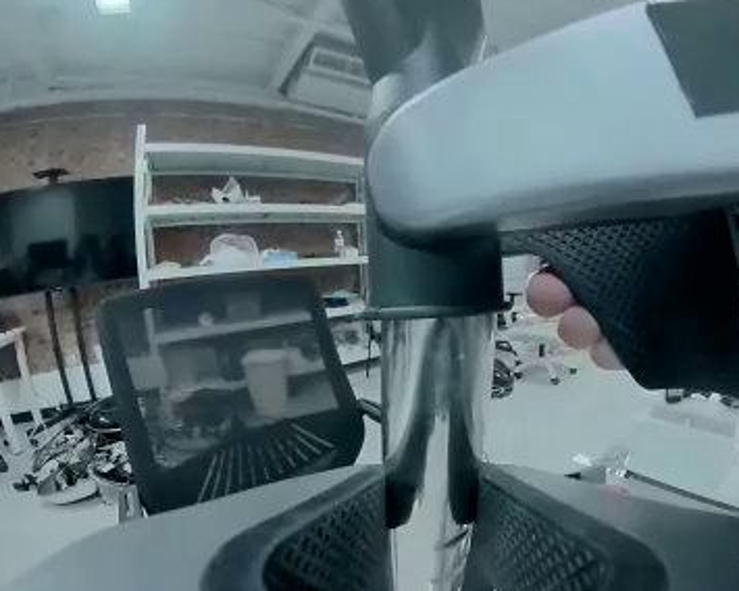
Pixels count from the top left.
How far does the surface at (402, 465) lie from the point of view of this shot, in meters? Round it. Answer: 0.09
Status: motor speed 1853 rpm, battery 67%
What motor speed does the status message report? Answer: The motor speed is reported as 1853 rpm.
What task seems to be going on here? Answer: Gripping or handling a tube
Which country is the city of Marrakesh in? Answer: Morocco
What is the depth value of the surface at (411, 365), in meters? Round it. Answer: 0.09
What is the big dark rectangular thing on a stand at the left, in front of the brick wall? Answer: It looks like a large flat screen, such as a TV.
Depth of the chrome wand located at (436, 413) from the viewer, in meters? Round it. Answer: 0.09
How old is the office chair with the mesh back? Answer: I can't tell the chair's age from a photo.
